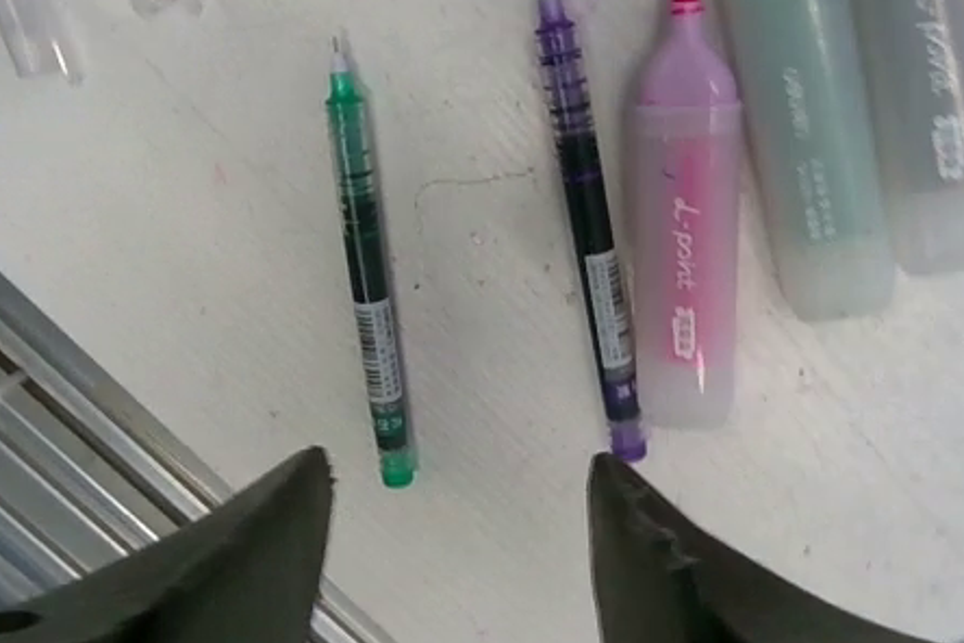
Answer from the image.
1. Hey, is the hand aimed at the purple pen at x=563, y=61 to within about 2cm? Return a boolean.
false
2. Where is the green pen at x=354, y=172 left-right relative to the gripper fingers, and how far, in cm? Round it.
left: 3cm
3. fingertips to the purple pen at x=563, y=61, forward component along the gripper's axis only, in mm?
93mm
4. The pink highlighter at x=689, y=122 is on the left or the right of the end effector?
right
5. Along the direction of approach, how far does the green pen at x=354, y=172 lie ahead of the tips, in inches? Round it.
4in
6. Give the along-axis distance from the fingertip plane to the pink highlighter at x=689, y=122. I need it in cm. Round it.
7cm
